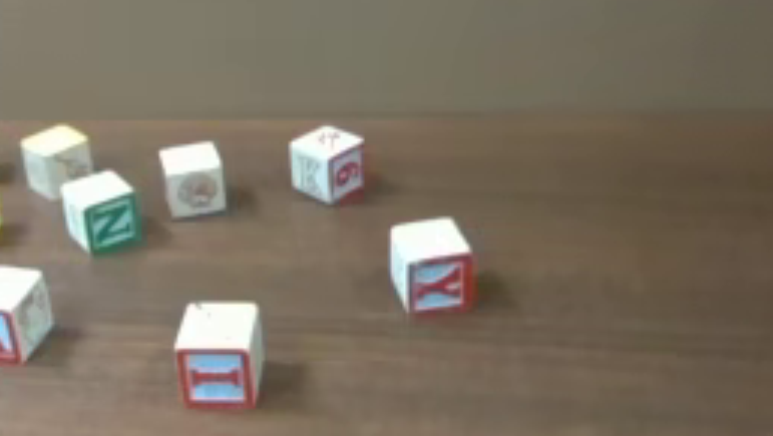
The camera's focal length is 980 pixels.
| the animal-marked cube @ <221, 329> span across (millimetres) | 34 |
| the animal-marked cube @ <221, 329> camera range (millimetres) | 384 |
